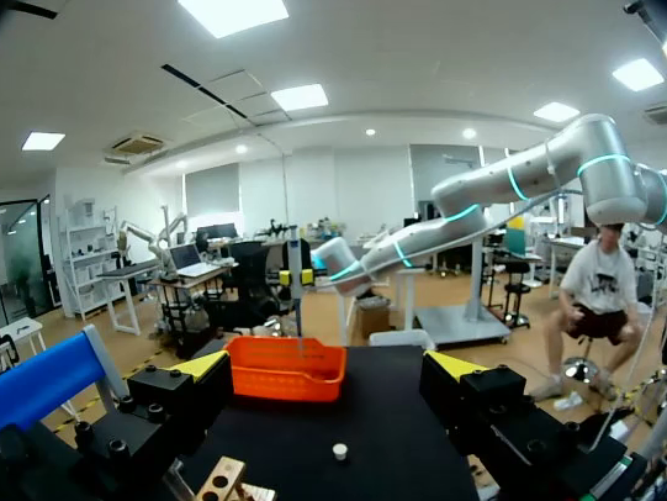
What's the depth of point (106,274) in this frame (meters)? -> 2.28 m
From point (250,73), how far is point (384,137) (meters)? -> 3.03 m
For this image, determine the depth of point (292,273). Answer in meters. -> 0.51 m
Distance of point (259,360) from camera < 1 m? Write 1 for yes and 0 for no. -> 1
